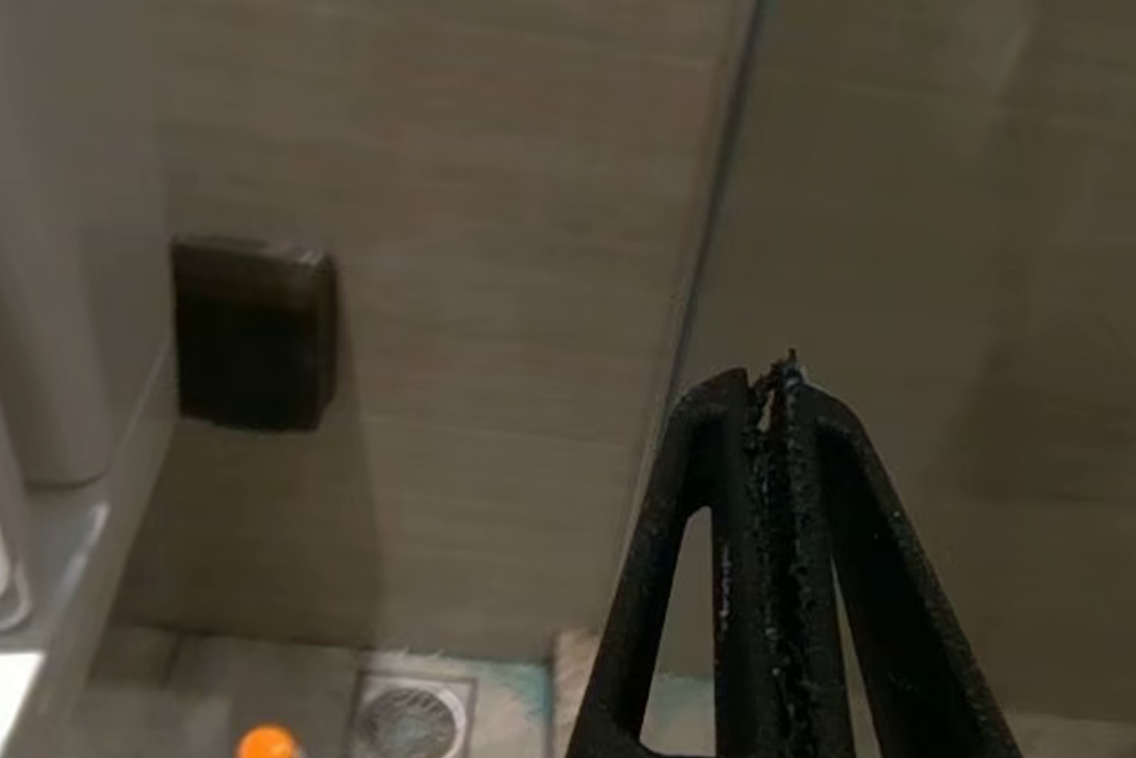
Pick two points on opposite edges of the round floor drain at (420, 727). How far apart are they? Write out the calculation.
Real span: about 8.5 cm
Opposite edges: (358, 727), (457, 727)
Span in the image = 457 - 358 = 99 px
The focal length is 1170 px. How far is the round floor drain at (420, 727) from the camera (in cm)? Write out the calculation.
Depth = focal length * real span / span in the image = 1170 * 8.5 / 99 = 100.5 cm
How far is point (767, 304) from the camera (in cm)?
76.8
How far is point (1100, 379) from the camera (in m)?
0.81
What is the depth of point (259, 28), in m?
0.65
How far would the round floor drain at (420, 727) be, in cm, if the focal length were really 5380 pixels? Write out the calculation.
Depth = focal length * real span / span in the image = 5380 * 8.5 / 99 = 461.9 cm
